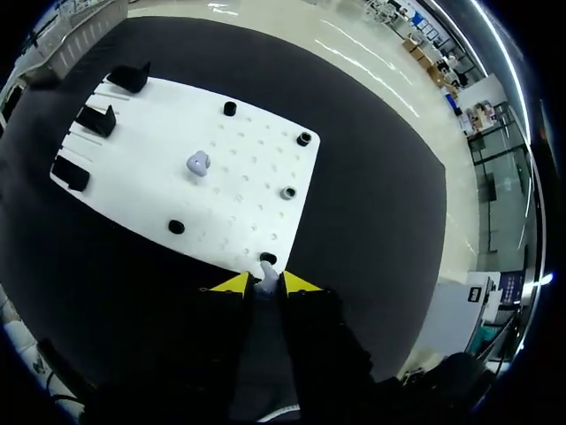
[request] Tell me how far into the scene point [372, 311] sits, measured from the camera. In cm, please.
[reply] The depth is 19.4 centimetres.
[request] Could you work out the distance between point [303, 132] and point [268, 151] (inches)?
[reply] Around 1.6 inches.
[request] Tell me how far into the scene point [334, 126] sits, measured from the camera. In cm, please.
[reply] About 20.9 centimetres.
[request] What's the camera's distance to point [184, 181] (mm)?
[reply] Approximately 148 millimetres.
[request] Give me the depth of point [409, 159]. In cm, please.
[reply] I'd say 25.4 centimetres.
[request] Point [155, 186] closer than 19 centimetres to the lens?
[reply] yes
